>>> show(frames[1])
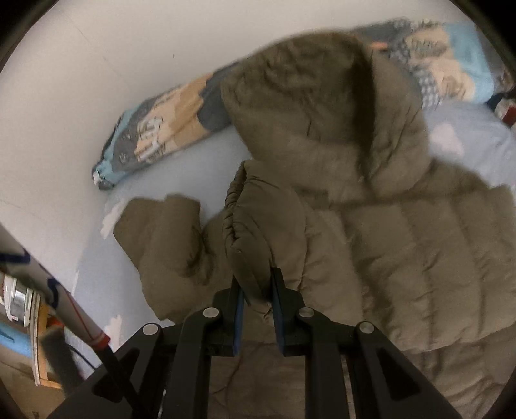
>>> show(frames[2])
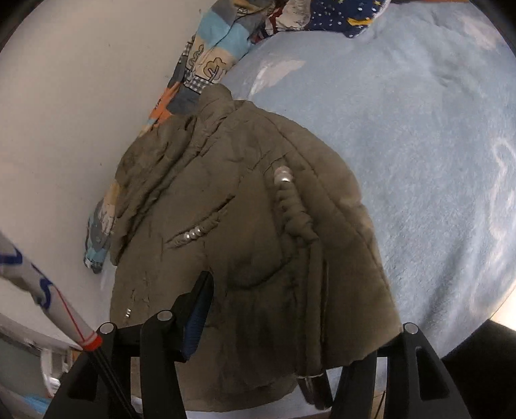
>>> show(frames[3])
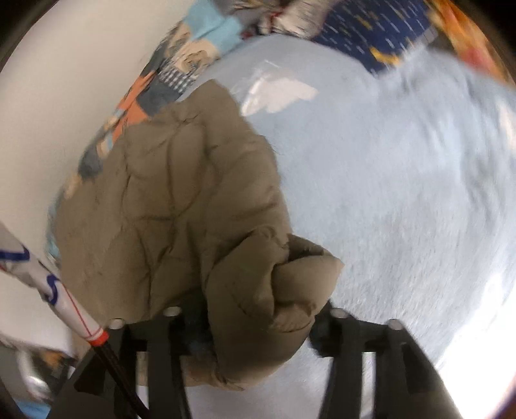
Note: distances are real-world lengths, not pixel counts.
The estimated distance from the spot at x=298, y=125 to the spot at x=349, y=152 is 7.9 cm.
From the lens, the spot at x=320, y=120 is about 20.8 cm away.
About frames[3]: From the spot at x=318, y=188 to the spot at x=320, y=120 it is 9.7 cm.
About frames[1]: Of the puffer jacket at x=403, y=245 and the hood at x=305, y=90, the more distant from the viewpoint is the hood.
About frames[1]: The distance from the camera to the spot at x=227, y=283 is 23.4 cm.
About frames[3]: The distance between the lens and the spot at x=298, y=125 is 22.1 cm.
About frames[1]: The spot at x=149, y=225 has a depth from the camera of 39.3 cm.
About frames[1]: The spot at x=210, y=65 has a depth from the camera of 69.8 cm.
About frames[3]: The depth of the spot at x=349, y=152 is 17.6 cm.
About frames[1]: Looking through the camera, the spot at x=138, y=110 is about 67.5 cm away.
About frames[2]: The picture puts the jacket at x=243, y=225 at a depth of 15.8 cm.
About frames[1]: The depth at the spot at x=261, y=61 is 23.1 cm.
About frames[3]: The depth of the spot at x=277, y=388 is 12.8 cm.
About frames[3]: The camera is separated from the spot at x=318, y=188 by 18.0 cm.
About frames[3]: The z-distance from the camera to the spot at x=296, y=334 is 7.1 cm.
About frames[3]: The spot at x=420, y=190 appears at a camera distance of 12.8 cm.
